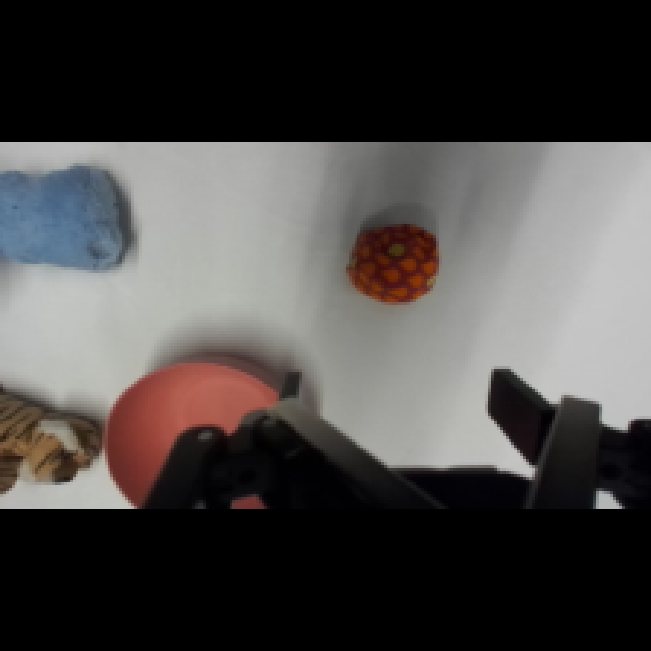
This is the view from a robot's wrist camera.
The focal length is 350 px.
> open gripper how much for the ball near (393, 263) in mm? Return JSON.
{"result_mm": 64}
